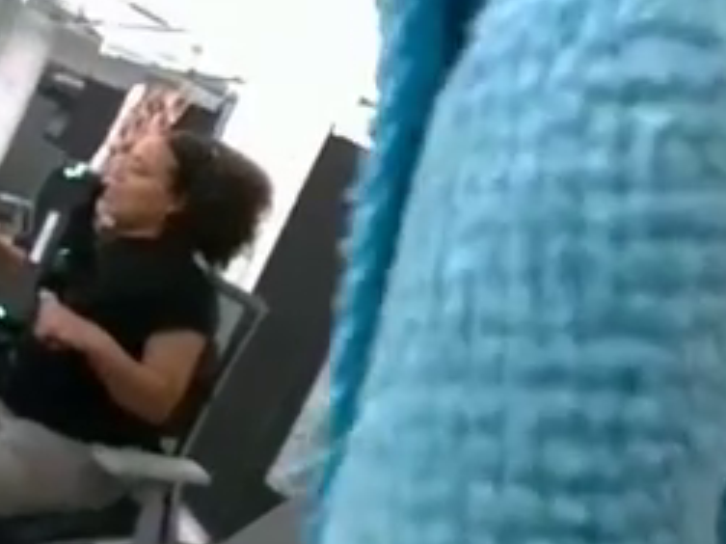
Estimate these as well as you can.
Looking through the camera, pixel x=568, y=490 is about 5.6 centimetres away.
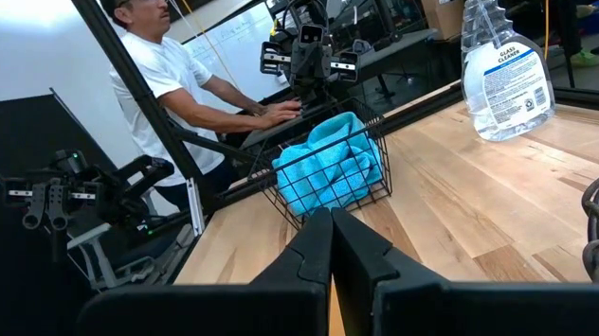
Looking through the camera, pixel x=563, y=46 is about 272.5 centimetres away.
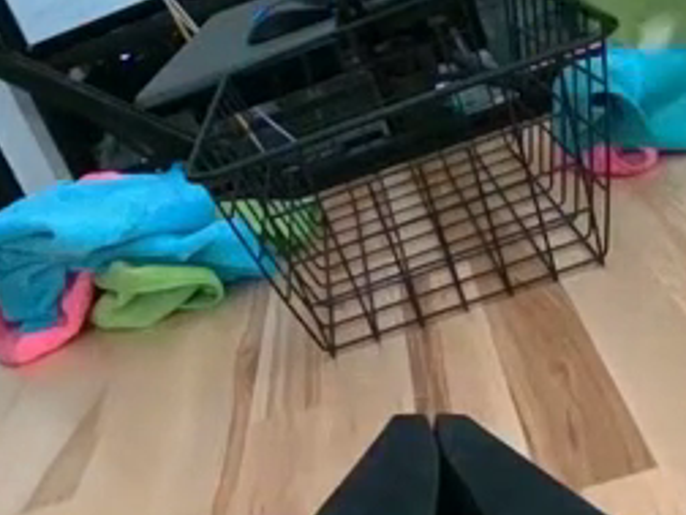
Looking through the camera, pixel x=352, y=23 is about 66.9 centimetres away.
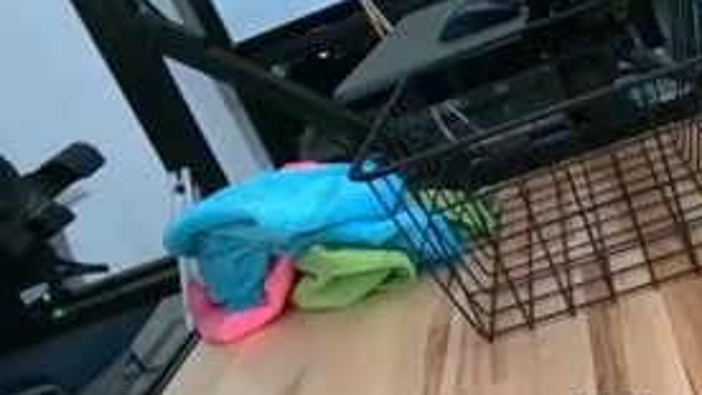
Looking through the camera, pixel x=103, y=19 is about 76.2 centimetres away.
